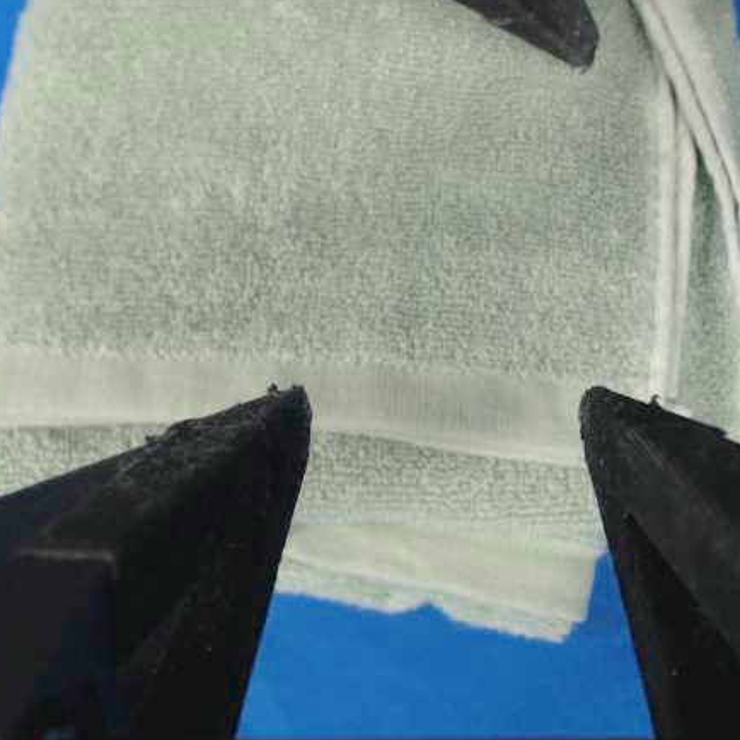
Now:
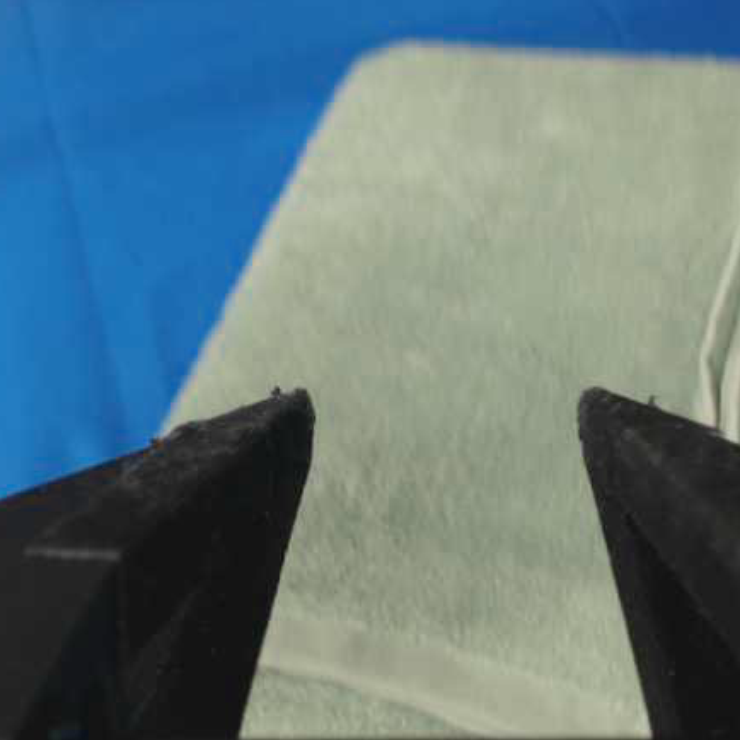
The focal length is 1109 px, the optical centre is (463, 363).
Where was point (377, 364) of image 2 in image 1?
[237, 23]
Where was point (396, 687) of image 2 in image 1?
[344, 418]
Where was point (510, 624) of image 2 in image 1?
[464, 321]
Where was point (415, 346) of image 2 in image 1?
out of view
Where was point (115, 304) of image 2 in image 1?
out of view
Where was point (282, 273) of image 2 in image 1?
out of view
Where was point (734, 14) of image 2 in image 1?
out of view
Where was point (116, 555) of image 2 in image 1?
on the gripper
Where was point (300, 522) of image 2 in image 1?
[186, 246]
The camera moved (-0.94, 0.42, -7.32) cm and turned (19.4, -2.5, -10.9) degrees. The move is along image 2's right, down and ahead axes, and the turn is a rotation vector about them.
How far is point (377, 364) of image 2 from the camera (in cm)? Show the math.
In image 1: (237, 23)
Lens distortion: small
Without the rotation = (237, 23) rotated by (-19.4, 2.5, 10.9) degrees = (327, 378)
Disparity in x = 327 − 377 = -50 px
Pixels from centre = 327 − 463 = -136 px
Depth = (focal length × move right − pixels from centre × move ahead) / disparity = (1109 × (-0.94) − (-136) × (-7.32)) / (-50) = (-1042.46 − 995.52) / (-50) = -2037.98 / (-50) = 40.8 cm
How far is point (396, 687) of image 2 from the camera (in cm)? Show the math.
In image 1: (344, 418)
Lens distortion: small
Without the rotation = (344, 418) rotated by (-19.4, 2.5, 10.9) degrees = (339, 791)
Disparity in y = 791 − 687 = 104 px
Pixels from centre = 791 − 363 = 428 px
Depth = (focal length × move down − pixels from centre × move ahead) / disparity = (1109 × 0.42 − 428 × (-7.32)) / 104 = (465.78 − (-3132.96)) / 104 = 3598.74 / 104 = 34.6 cm
